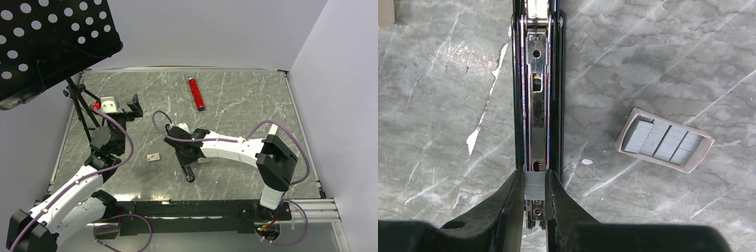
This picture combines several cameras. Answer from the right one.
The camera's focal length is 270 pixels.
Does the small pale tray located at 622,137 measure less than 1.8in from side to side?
Yes
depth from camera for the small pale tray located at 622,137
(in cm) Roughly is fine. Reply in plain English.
The camera is separated from the small pale tray located at 622,137 by 18cm.
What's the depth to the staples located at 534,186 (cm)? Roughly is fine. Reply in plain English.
From where the picture was taken, the staples located at 534,186 is about 16cm away.
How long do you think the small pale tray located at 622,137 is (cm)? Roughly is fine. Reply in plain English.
The true length of the small pale tray located at 622,137, not its pixel size, is 6cm.
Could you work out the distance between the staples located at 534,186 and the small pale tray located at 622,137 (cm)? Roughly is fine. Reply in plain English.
Going straight from the staples located at 534,186 to the small pale tray located at 622,137 covers 7cm.
